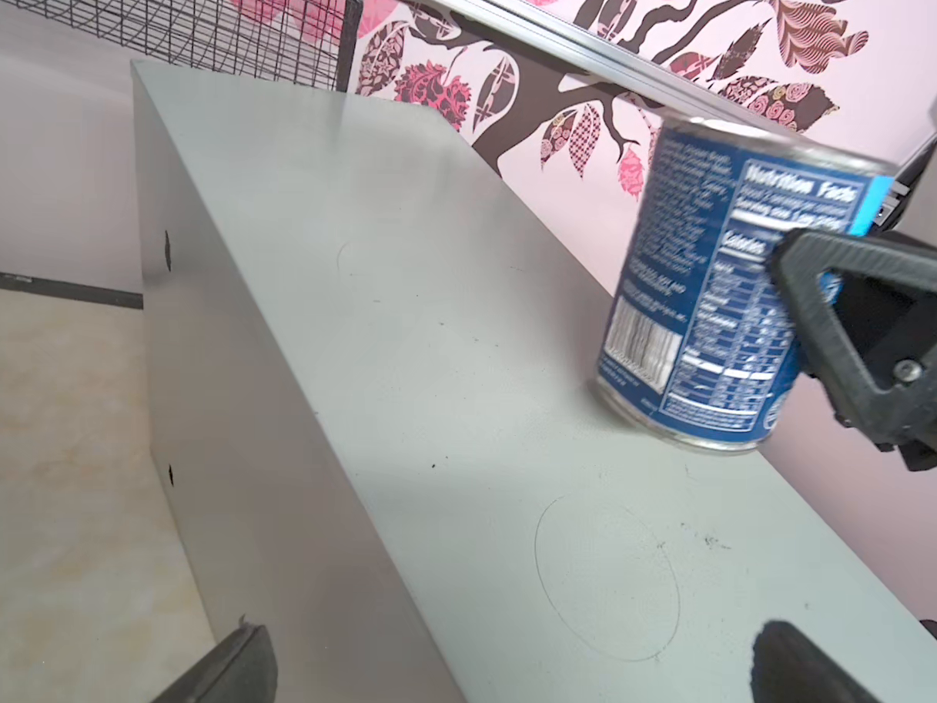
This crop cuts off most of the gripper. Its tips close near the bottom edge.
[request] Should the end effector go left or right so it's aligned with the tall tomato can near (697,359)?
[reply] Right.
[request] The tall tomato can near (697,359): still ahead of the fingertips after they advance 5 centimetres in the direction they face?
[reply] Yes.
